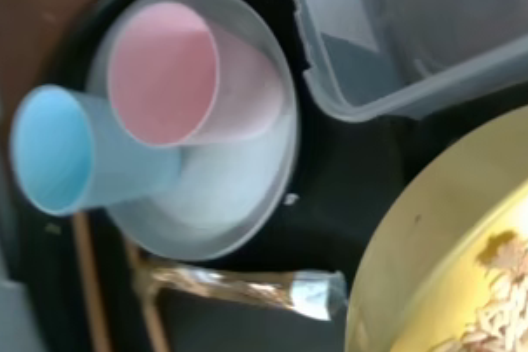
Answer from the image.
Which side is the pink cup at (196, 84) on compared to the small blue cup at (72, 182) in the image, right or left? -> right
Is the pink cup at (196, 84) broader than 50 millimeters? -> yes
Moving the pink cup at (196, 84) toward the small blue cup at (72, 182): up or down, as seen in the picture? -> down
